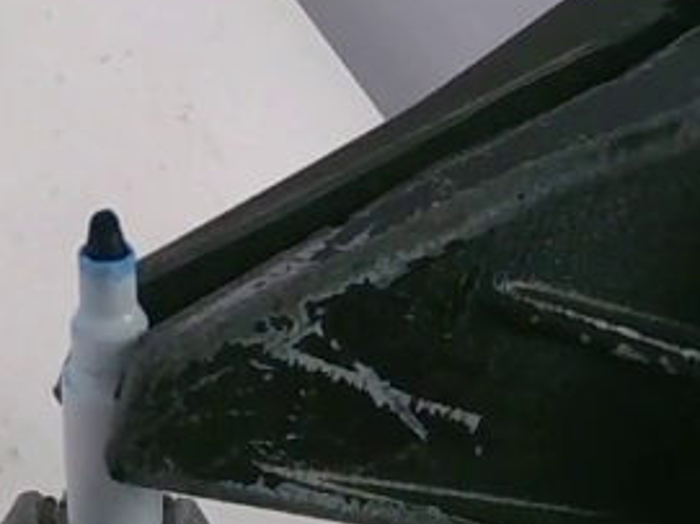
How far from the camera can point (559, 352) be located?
0.369ft

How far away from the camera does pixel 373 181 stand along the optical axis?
0.113 meters

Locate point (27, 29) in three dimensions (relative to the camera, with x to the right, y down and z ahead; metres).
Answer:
(-0.125, -0.090, 0.432)

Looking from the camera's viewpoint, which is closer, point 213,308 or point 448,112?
point 213,308

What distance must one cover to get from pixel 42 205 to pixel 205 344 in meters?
0.312

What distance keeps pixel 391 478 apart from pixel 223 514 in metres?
0.299

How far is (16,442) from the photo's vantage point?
0.330m

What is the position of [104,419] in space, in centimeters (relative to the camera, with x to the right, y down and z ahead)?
(-2.2, 1.4, 9.9)

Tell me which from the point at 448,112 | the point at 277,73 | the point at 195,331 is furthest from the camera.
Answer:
the point at 277,73

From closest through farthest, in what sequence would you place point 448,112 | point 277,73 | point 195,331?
point 195,331 < point 448,112 < point 277,73

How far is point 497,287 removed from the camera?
107 mm

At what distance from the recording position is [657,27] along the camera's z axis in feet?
0.398

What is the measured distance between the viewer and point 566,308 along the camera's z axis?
0.361 ft

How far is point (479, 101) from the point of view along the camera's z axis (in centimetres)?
11.8

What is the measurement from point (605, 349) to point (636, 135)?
0.070ft

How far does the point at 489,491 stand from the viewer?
0.382ft

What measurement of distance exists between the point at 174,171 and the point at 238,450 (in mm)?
382

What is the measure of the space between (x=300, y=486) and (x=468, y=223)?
0.028 meters

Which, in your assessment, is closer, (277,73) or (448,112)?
(448,112)

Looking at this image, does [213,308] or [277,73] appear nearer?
[213,308]

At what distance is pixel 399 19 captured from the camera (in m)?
0.679

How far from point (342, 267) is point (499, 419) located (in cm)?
2.6

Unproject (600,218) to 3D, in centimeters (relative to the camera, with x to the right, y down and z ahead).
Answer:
(2.2, -0.4, 10.9)
